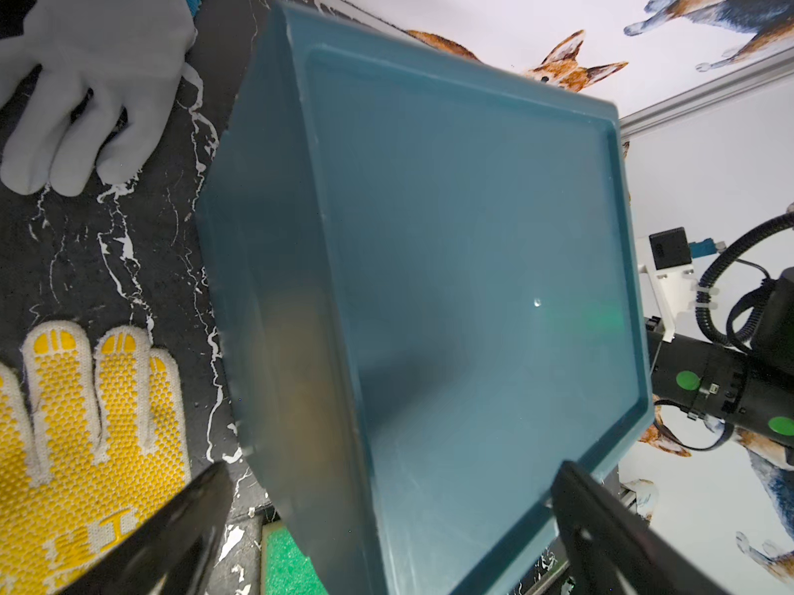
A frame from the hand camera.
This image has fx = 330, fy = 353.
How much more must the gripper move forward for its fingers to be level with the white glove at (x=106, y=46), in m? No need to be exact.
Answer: 0.20 m.
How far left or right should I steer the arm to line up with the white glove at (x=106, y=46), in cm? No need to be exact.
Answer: Left by 19 cm.
